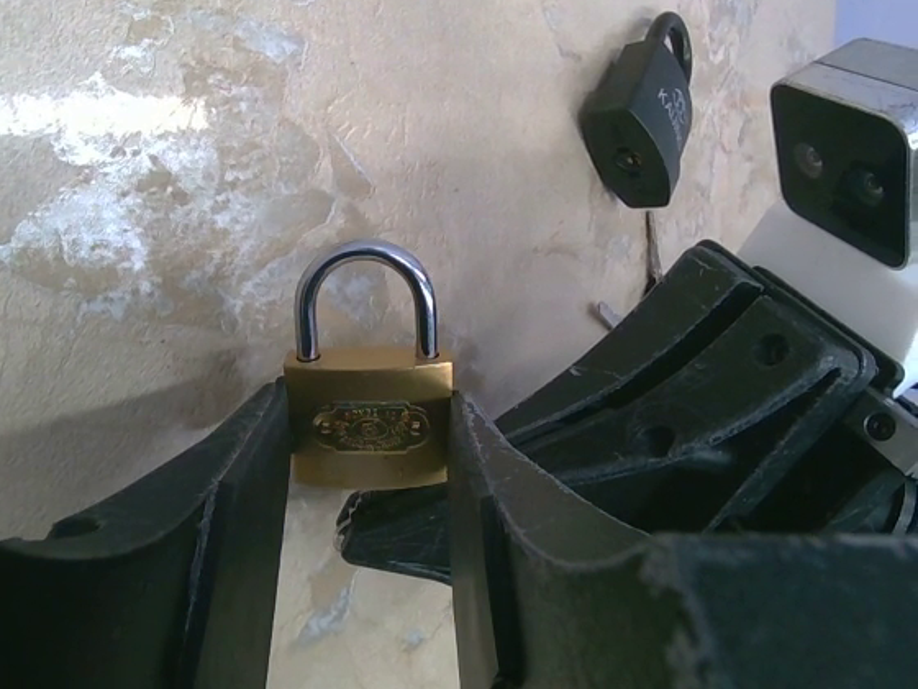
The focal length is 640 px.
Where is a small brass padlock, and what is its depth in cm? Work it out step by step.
Position in the image: (369, 407)
Edge pixels: (286, 364), (451, 364)
Size in pixels = 451 − 286 = 165 px
True size ≈ 3.6 cm
Distance = focal length × true size / size in pixels = 640 × 3.6 / 165 = 14.0 cm
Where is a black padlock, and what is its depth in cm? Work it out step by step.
Position in the image: (635, 120)
Edge pixels: (635, 43), (635, 207)
Size in pixels = 207 − 43 = 164 px
True size ≈ 6.9 cm
Distance = focal length × true size / size in pixels = 640 × 6.9 / 164 = 26.9 cm
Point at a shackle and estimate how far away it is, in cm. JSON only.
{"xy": [381, 251], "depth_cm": 13.2}
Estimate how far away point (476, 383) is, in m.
0.238
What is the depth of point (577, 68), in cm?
26.2
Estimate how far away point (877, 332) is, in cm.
14.8
